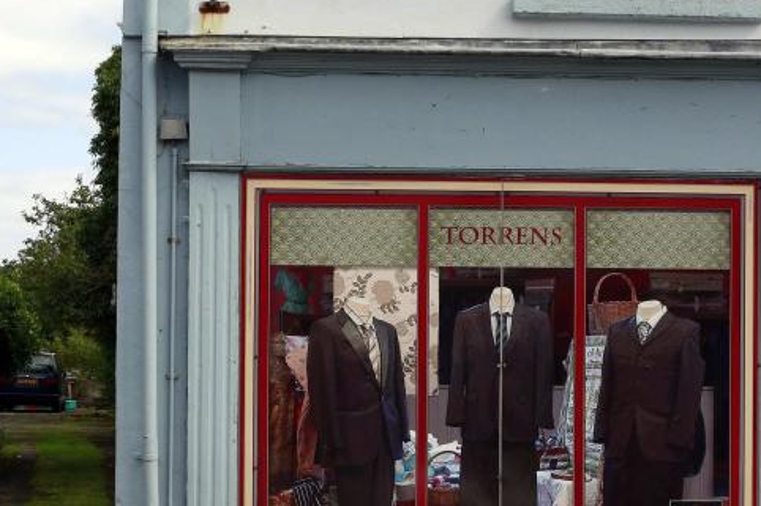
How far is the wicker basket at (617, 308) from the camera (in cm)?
772.7
